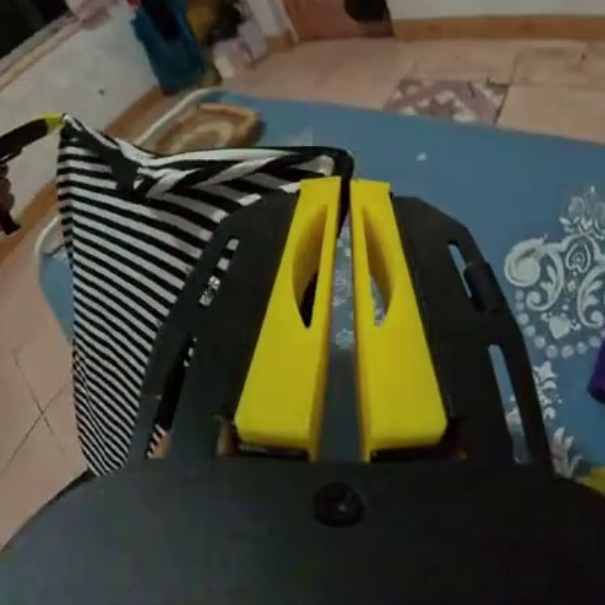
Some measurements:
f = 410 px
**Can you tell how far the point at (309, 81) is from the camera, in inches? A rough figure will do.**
About 102 in

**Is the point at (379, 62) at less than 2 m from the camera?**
No

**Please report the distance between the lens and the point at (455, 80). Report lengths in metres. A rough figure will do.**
About 1.97 m

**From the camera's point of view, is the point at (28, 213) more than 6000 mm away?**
No

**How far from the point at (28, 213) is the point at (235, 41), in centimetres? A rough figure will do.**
About 236 cm

